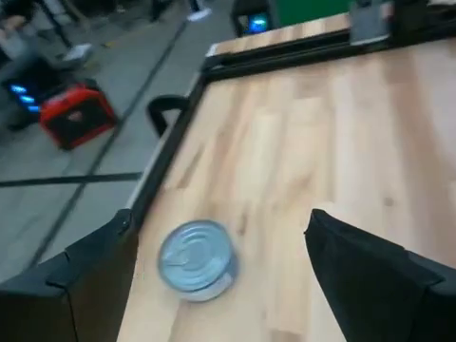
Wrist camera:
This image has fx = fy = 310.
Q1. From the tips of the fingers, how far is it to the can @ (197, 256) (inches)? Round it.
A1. 9 inches

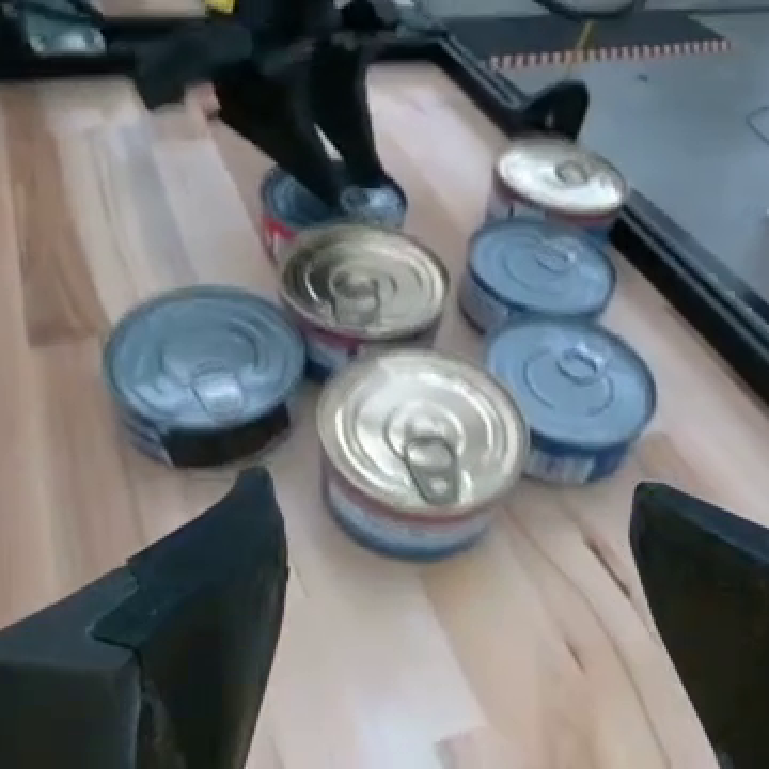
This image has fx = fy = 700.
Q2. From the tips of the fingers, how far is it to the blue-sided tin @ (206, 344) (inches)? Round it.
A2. 9 inches

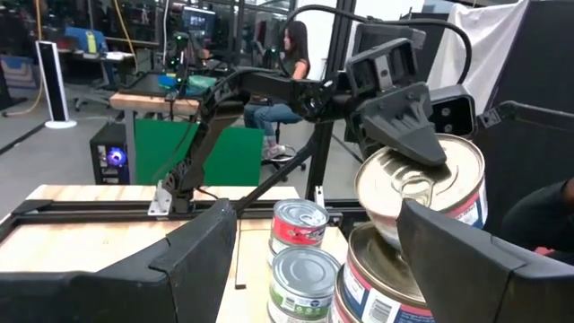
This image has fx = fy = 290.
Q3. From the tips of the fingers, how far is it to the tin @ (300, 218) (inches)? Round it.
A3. 13 inches

